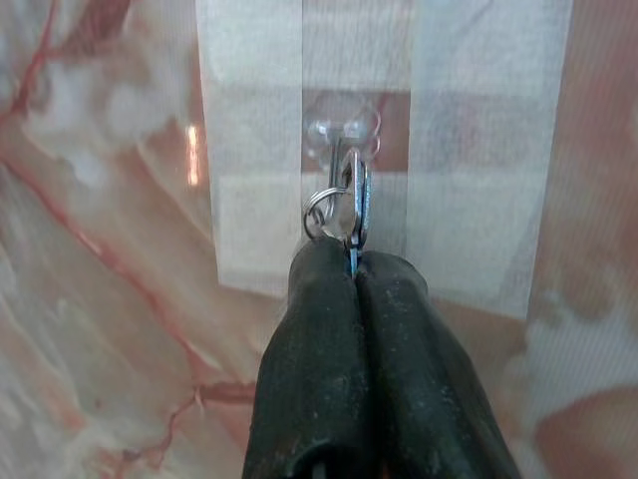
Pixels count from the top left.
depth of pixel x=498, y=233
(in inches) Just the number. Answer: 4.3
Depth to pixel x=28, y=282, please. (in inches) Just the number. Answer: 7.8
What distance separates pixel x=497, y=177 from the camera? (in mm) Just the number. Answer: 104
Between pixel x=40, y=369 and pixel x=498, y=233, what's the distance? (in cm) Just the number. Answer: 24.6
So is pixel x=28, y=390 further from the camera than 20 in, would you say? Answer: No.
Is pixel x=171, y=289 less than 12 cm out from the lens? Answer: No.
